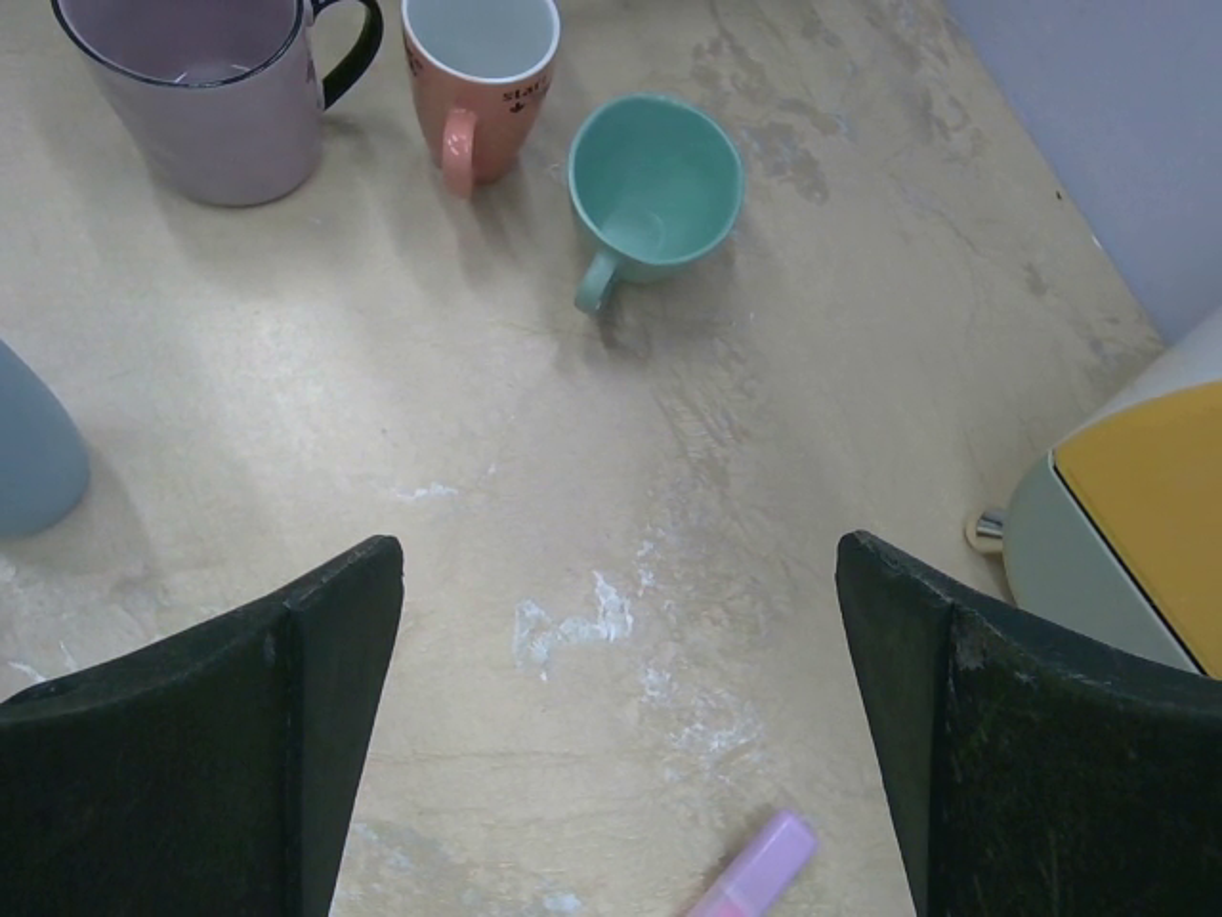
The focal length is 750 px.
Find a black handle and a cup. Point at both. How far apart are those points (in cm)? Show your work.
Black handle: pixel (358, 58), depth ≈ 35.8 cm
Cup: pixel (482, 56), depth ≈ 35.5 cm
Gap across the image ≈ 6.1 cm
Depth gap = 35.8 - 35.5 = 0.3 cm
Distance = √(gap across the image² + depth gap²) = √(6.1² + 0.3²) = 6.1 cm
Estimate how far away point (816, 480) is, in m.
0.401
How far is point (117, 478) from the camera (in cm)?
32.0
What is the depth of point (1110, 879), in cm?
7.0
